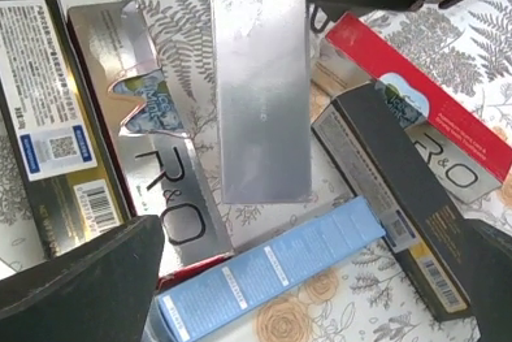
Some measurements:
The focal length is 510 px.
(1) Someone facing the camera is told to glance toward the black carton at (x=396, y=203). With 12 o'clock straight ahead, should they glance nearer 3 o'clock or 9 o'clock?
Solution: 9 o'clock.
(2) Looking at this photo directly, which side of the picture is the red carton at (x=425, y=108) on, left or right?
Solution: Right.
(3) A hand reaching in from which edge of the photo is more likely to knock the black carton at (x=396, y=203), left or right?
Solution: Right.
